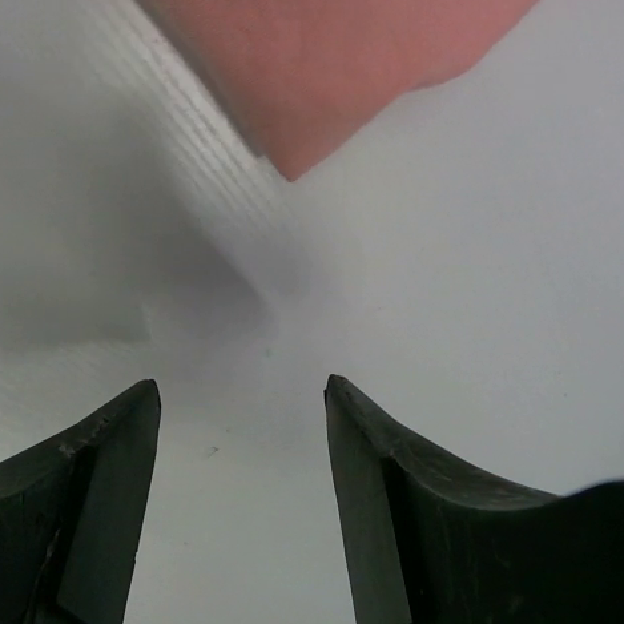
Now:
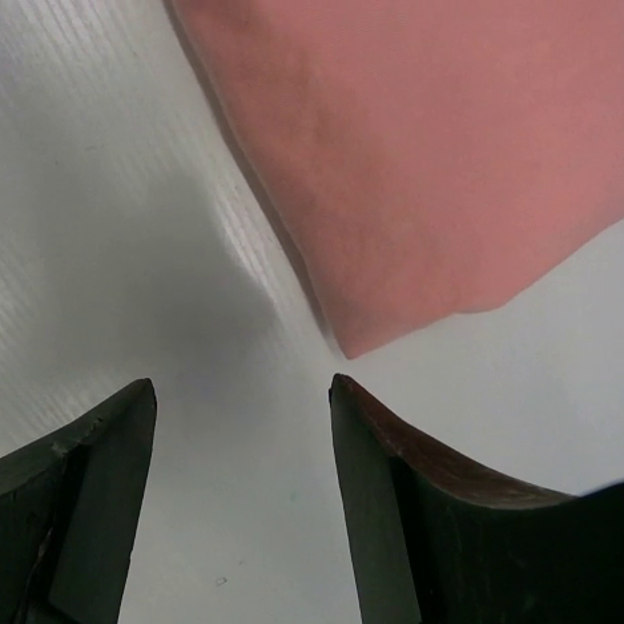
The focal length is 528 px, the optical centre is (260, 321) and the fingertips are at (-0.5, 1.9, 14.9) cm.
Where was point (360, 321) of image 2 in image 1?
[295, 129]
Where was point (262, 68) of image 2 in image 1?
out of view
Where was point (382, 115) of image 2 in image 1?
out of view
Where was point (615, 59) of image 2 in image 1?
out of view
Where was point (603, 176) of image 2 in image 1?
out of view
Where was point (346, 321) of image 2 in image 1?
[278, 132]
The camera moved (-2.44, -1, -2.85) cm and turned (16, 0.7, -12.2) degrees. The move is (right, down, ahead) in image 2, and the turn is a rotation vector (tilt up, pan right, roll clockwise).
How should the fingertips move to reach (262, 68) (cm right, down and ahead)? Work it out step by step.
Match in image 1: out of view, so can't triangulate
Depth ~ 13.8 cm
Right of the camera = (x - centre x) * depth / focal length = (262 - 260) * 13.8 / 528 = 0.1 cm
Down from the camera = (y - centre y) * depth / focal length = (68 - 321) * 13.8 / 528 = -6.6 cm
Offset = (right, down, depth) - fingertips = (0.1, -6.6, 13.8) - (-0.5, 1.9, 14.9) = (0.6, -8.5, -1.1) cm
Is that point where the fingertips would close? no
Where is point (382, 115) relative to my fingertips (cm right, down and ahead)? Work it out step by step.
Match in image 1: out of view, so can't triangulate
Depth ~ 15.1 cm
Right of the camera = (x - centre x) * depth / focal length = (382 - 260) * 15.1 / 528 = 3.5 cm
Down from the camera = (y - centre y) * depth / focal length = (115 - 321) * 15.1 / 528 = -5.9 cm
Offset = (right, down, depth) - fingertips = (3.5, -5.9, 15.1) - (-0.5, 1.9, 14.9) = (4.0, -7.8, 0.2) cm
Is that point where the fingertips would close? no
